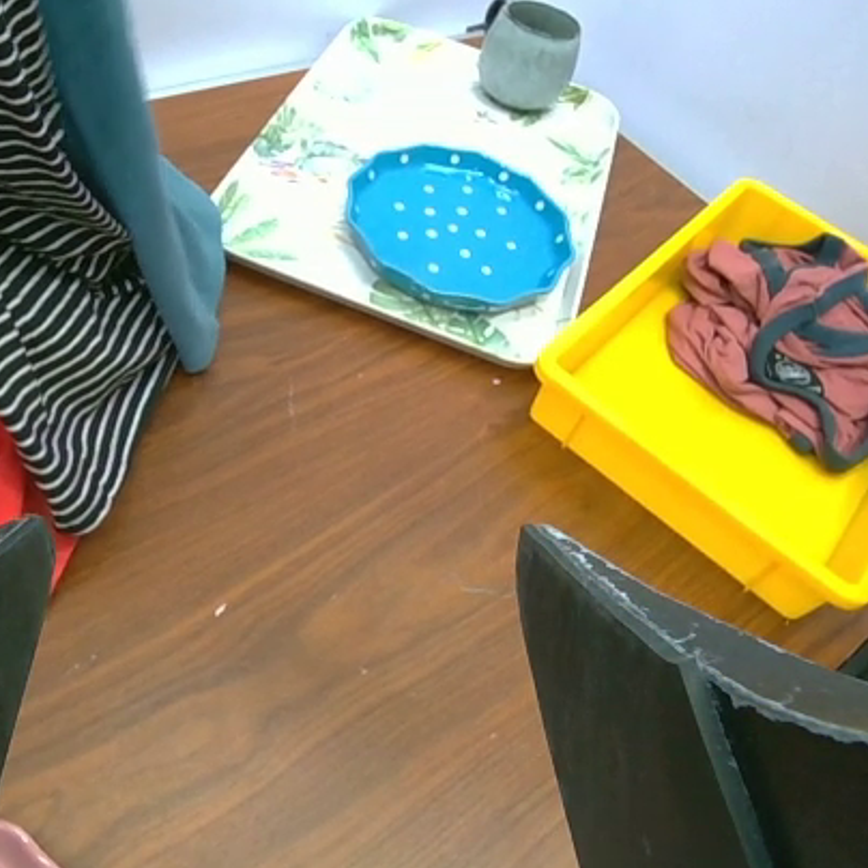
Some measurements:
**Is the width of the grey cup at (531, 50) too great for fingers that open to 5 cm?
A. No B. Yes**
B

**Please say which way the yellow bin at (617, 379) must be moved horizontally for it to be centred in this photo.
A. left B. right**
A

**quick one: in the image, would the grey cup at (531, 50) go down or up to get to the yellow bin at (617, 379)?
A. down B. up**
A

